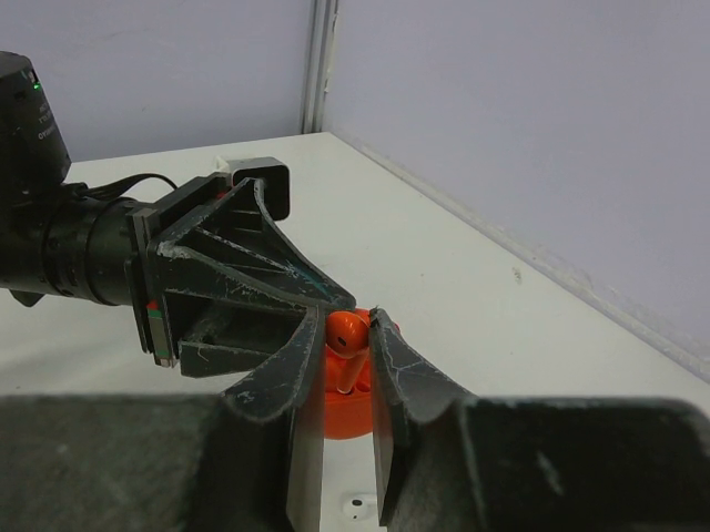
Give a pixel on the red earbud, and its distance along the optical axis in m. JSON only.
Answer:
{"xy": [347, 330], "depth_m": 0.140}

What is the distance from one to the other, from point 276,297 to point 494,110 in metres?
0.465

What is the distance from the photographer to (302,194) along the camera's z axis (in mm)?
590

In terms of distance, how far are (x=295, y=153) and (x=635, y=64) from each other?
1.516ft

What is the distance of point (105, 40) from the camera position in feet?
1.816

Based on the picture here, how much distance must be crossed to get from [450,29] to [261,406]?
598 millimetres

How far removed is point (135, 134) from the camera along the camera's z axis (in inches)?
25.15

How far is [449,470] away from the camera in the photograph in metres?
0.045

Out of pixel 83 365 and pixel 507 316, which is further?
pixel 507 316

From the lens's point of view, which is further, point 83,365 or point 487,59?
point 487,59

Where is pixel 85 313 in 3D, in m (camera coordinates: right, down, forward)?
(-0.229, 0.039, 0.366)

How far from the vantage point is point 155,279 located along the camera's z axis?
17.6 cm

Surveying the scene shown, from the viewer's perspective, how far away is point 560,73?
1.518 feet

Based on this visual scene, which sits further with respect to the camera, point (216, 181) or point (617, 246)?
point (617, 246)

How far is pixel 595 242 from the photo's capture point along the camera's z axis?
0.484m

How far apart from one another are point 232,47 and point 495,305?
1.767 ft

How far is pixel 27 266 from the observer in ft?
0.694

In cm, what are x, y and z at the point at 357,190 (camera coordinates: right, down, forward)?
(0.4, -11.3, 63.0)
